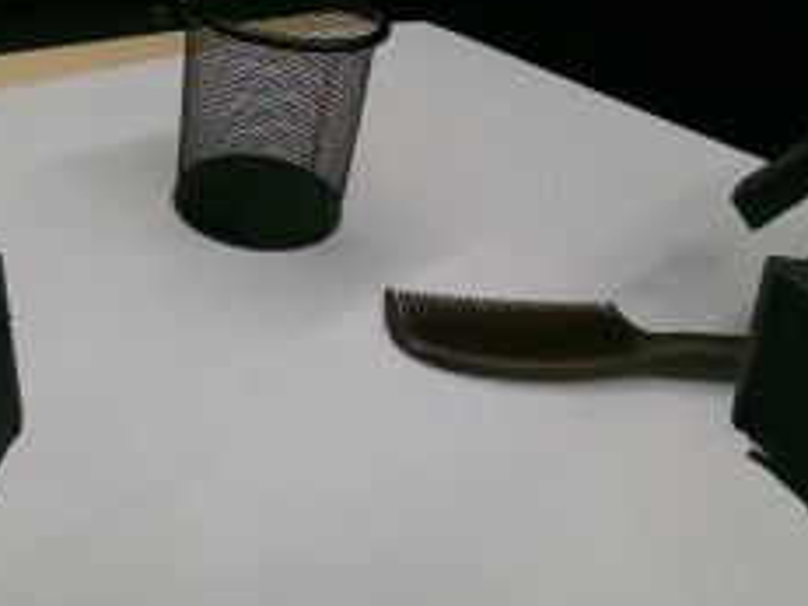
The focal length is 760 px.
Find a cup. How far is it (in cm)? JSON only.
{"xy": [281, 204], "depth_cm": 33.8}
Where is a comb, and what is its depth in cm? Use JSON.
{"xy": [491, 338], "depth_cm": 31.5}
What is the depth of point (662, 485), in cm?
27.0
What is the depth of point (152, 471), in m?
0.237
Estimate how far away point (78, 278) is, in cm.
31.0
